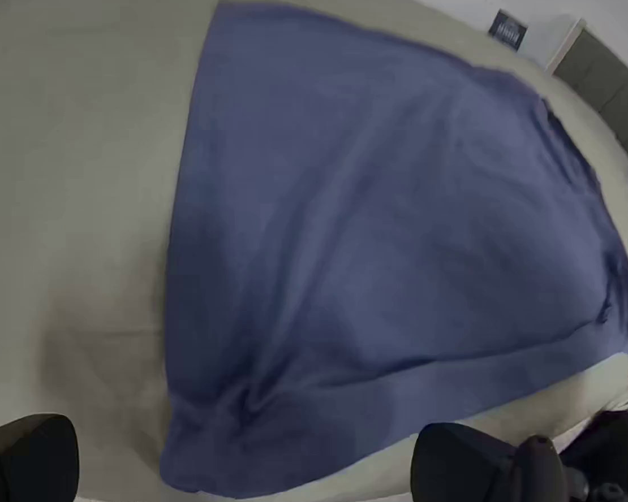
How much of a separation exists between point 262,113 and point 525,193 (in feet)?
0.893

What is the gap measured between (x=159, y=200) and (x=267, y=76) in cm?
14.8

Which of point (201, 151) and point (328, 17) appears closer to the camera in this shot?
point (201, 151)

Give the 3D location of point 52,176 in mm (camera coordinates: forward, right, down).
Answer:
(160, -168, -54)

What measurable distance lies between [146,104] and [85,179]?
75 mm

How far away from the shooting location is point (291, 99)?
0.784 feet

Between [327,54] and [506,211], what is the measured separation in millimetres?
229

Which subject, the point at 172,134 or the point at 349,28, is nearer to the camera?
the point at 172,134

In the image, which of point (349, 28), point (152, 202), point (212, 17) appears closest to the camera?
point (152, 202)

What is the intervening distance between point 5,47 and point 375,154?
411 millimetres

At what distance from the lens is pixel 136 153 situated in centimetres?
18.2

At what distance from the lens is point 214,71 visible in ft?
0.768

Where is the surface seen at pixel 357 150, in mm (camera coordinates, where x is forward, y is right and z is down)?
(231, 34, -74)

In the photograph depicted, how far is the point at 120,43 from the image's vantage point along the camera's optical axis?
0.753ft

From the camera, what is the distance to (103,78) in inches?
7.93

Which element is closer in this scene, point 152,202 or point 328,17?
point 152,202

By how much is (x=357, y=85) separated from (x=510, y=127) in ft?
0.814

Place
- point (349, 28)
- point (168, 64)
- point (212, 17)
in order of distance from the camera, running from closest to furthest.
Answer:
point (168, 64), point (212, 17), point (349, 28)

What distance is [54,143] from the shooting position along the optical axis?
16.7cm

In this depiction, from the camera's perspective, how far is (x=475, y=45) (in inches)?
23.66

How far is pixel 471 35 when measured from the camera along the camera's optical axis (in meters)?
0.655

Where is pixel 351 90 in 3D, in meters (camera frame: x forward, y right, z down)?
(0.272, 0.039, -0.145)

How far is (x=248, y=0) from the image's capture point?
348mm
